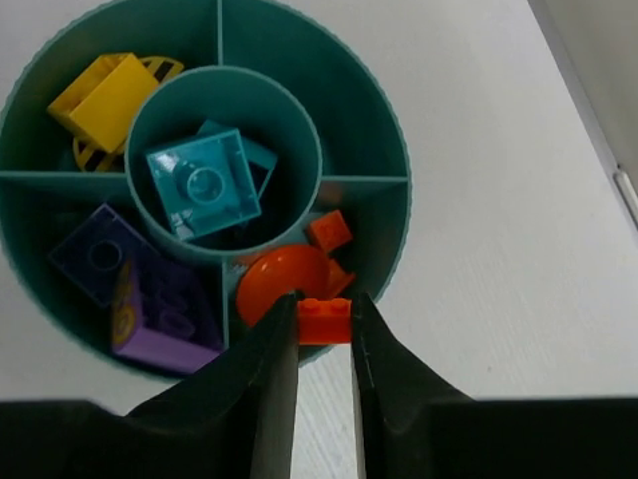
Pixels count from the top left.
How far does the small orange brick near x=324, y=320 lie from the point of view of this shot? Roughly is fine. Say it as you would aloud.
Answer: six inches
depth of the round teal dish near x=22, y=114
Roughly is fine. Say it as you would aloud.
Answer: seven inches
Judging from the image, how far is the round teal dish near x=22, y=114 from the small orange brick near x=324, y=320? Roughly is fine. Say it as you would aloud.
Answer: five inches
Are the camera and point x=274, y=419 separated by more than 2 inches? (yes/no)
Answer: yes
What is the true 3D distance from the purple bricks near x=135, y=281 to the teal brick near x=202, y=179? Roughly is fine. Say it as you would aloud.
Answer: two inches
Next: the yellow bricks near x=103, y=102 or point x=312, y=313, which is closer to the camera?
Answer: point x=312, y=313
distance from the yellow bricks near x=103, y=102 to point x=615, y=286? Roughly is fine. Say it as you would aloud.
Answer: thirteen inches
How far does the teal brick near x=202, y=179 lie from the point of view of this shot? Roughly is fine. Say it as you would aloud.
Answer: seven inches
